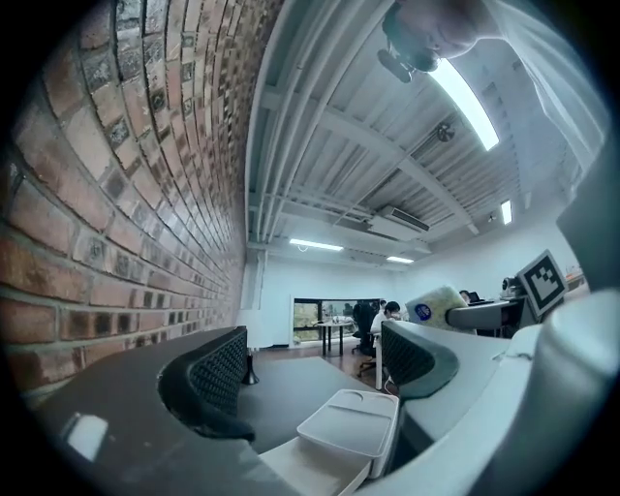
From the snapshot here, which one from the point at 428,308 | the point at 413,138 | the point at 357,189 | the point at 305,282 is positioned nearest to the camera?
the point at 428,308

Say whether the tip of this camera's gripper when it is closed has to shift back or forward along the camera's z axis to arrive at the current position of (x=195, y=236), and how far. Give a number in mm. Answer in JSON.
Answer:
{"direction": "forward", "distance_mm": 438}

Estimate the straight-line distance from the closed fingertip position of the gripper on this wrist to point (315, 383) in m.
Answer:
0.745

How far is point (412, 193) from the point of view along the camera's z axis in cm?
209.2

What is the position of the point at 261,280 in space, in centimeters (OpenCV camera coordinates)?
(-121.2, 73.8, 335.6)

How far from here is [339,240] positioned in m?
3.509

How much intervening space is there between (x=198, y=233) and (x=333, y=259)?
339.8cm

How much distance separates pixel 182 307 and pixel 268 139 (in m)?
1.876

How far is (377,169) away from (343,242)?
2.004m

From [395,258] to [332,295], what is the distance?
6.823 ft

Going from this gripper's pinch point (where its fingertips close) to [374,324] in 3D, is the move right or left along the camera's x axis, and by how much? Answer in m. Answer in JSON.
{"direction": "right", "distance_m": 0.858}

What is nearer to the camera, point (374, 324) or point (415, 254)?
point (374, 324)

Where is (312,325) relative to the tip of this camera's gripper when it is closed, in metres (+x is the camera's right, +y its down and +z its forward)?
(0.007, 1.935, 3.498)

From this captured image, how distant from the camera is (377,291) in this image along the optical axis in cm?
437.9

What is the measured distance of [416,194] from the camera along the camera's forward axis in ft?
6.881

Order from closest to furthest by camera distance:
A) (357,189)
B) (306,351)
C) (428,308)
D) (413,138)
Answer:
(428,308) < (413,138) < (357,189) < (306,351)

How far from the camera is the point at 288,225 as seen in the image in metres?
3.074

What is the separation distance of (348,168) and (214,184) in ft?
5.822

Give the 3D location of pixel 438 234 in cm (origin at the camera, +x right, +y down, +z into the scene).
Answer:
(330.5, -38.7, 312.5)

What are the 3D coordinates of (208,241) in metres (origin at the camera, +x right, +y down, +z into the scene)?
(-0.590, -0.046, 0.738)

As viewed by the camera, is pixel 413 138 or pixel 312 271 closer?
pixel 413 138

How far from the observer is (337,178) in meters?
2.063

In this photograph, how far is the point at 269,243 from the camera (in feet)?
10.788

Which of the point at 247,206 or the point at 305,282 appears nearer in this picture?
the point at 247,206

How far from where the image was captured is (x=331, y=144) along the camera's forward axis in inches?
61.75

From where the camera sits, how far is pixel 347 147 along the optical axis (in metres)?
1.586

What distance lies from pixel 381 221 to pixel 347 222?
2.059 feet
